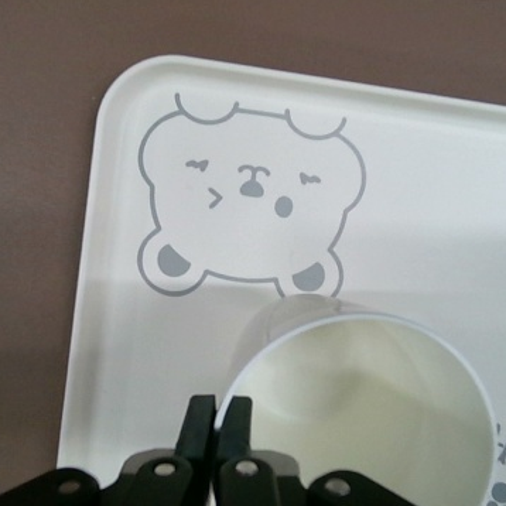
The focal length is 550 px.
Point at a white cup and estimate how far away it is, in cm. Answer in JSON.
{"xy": [354, 389], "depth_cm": 22.7}
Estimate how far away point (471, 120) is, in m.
0.257
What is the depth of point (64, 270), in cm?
24.6
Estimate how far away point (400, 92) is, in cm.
24.6
